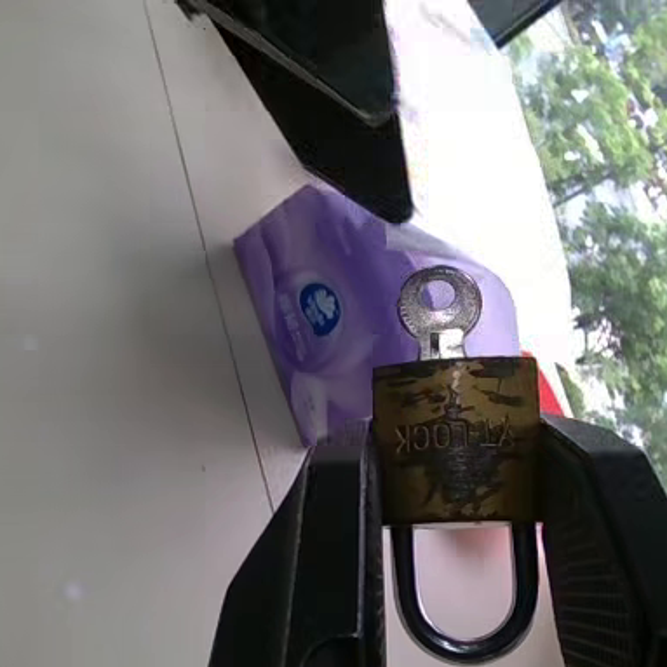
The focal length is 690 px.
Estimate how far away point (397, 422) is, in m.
0.099
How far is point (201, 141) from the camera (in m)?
0.379
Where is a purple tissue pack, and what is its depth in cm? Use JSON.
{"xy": [338, 298], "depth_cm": 30.3}
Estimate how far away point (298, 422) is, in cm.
34.2
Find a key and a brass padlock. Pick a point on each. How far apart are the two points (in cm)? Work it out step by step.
Key: at (432, 312), depth ≈ 11.2 cm
Brass padlock: at (453, 472), depth ≈ 9.5 cm
Offset in the image plane ≈ 2.5 cm
Depth offset = 11.2 - 9.5 = 1.7 cm
Distance = sqrt(offset in the image plane^2 + depth offset^2) = sqrt(2.5^2 + 1.7^2) = 3.0 cm
